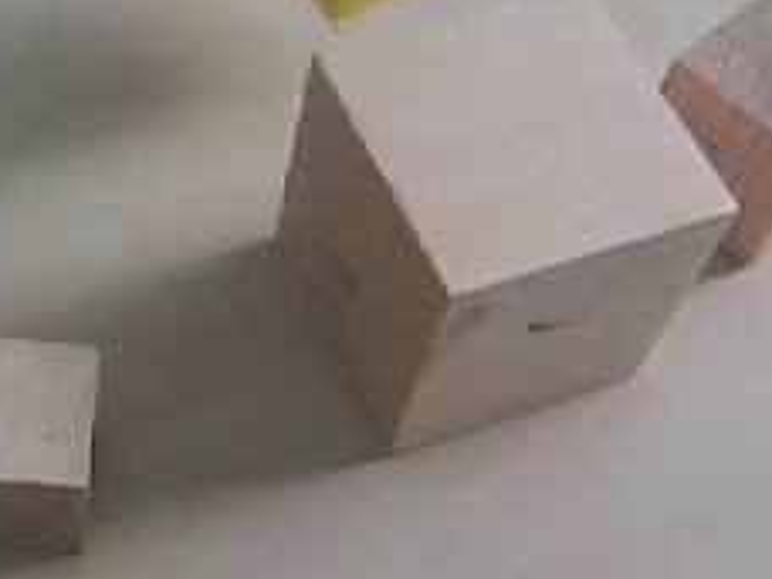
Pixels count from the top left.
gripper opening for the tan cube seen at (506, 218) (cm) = 10.1
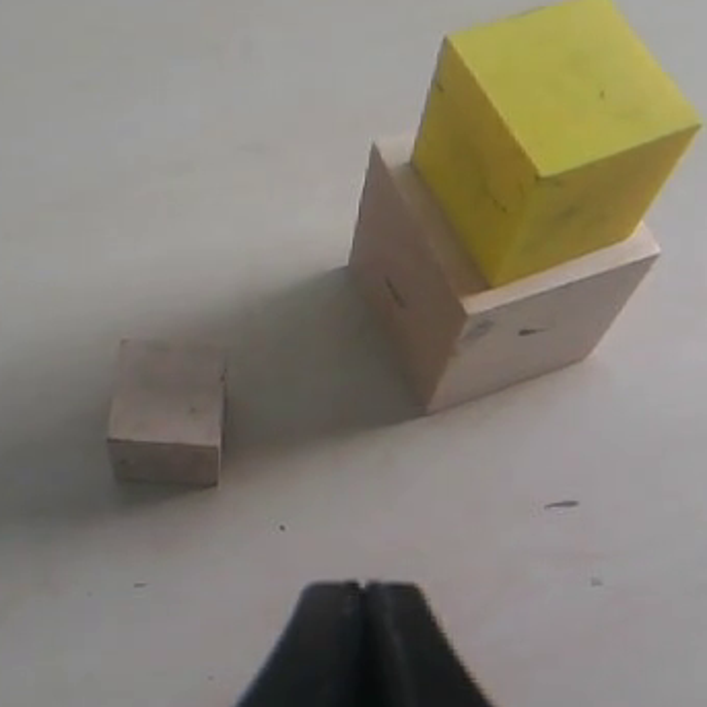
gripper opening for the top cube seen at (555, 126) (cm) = 8.0
